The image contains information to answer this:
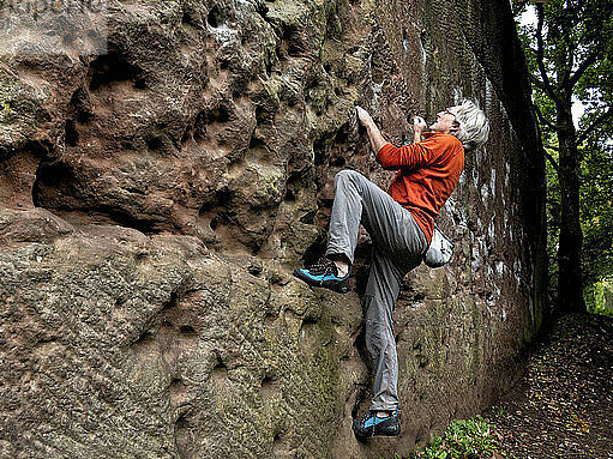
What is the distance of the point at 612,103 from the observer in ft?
41.7

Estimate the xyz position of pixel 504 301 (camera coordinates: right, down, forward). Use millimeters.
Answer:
(2410, 876, 7526)

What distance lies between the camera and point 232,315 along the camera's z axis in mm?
2638

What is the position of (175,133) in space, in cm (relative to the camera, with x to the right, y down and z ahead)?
(-56, -41, 257)

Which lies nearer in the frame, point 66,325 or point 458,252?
point 66,325

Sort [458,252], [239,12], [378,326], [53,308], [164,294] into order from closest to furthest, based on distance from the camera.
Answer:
[53,308], [164,294], [239,12], [378,326], [458,252]

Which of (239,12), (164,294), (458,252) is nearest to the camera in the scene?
(164,294)

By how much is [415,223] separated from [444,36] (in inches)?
119

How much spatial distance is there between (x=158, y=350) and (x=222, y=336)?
1.05ft

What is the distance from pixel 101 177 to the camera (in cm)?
235

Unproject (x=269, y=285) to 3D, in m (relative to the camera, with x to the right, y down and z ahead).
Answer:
(-0.18, 0.27, 2.93)

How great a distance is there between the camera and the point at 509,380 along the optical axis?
717 cm

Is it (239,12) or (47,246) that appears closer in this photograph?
(47,246)

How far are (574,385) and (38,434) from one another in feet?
24.0

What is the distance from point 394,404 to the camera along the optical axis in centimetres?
356

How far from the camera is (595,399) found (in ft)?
23.8

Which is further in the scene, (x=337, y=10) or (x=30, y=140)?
(x=337, y=10)

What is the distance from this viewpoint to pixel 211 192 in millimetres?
2767

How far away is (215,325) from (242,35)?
4.53ft

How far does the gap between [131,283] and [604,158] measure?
40.9ft

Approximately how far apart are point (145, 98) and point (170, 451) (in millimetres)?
1372

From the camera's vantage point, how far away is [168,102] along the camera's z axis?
250 cm

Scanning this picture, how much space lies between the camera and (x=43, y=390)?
191 centimetres
